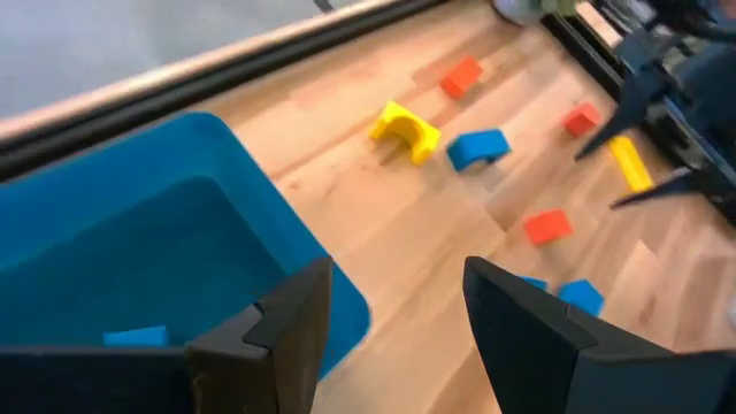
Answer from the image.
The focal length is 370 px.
which one closer to camera, the spot at pixel (35,219) or the spot at pixel (580,71)? Return JSON.
Answer: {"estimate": "spot at pixel (35,219)"}
I need to know: is the spot at pixel (704,209) over 40 centimeters from the camera? Return JSON.
Answer: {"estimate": true}
The spot at pixel (316,202) and the spot at pixel (32,99): which one is nearer to the camera? Return JSON.
Answer: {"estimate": "spot at pixel (316,202)"}
the spot at pixel (498,167) further from lens than the spot at pixel (719,255)
Return JSON.
Answer: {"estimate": false}
